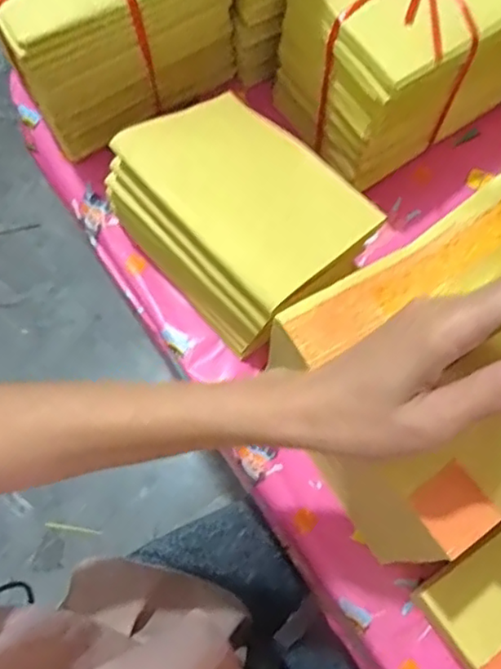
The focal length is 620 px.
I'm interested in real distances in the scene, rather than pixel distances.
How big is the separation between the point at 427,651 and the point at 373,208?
1.038ft

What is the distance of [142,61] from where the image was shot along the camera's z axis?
0.50 metres

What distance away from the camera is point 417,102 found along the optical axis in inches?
18.14

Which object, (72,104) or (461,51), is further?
(72,104)

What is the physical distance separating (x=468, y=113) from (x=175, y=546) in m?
0.48

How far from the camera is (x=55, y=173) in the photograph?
56.8 centimetres

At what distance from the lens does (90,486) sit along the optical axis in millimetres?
1190

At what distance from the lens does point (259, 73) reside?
56.5 cm

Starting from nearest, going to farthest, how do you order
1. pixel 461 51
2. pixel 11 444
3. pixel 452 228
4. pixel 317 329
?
pixel 11 444
pixel 317 329
pixel 452 228
pixel 461 51

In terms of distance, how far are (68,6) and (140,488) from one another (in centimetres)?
89.1

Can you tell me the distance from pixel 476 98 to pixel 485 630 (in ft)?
1.35

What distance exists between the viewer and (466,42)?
1.421ft

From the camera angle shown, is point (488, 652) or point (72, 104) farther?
point (72, 104)

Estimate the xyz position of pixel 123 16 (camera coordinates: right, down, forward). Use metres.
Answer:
(-0.087, -0.214, 0.451)

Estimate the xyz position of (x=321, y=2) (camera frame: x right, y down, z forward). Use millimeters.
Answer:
(49, -222, 446)

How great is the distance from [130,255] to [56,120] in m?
0.11

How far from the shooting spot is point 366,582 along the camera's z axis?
1.440 feet

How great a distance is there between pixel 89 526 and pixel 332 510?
2.722 feet

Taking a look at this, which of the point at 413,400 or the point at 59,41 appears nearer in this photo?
the point at 413,400

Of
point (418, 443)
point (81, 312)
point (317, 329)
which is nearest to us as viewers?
point (418, 443)

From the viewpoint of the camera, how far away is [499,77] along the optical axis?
1.694 ft

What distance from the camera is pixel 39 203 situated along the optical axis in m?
1.39

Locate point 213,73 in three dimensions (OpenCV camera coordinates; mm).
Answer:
(-31, -219, 557)
